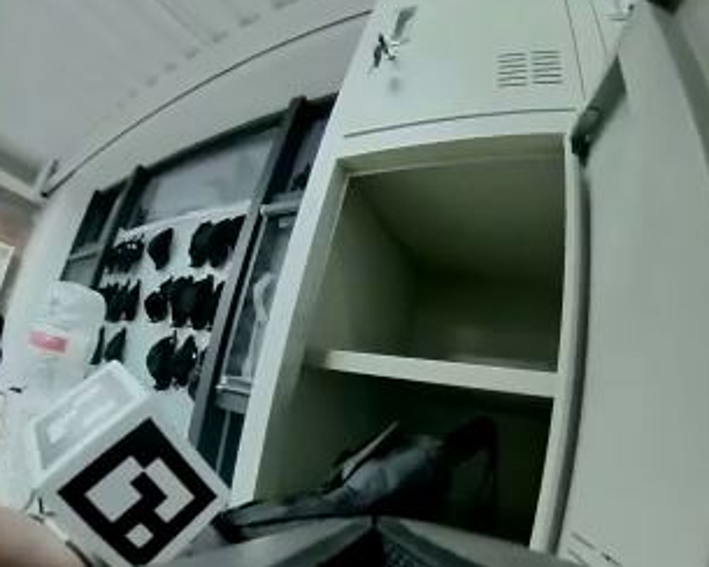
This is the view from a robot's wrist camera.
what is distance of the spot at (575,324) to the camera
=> 21.5 centimetres, roughly.
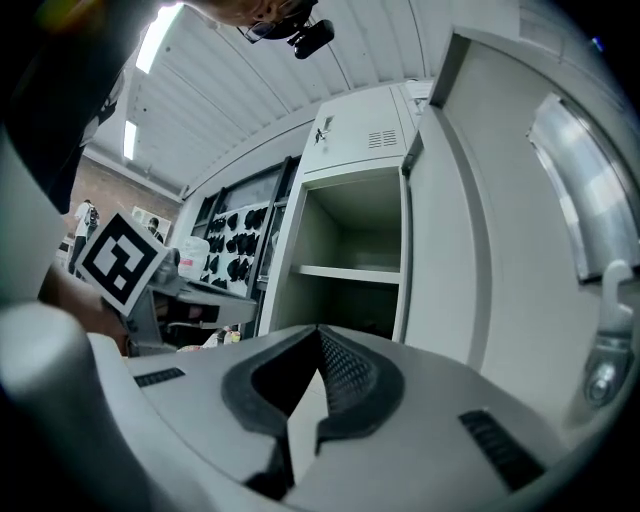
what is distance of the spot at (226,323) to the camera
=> 13.2 centimetres, roughly.
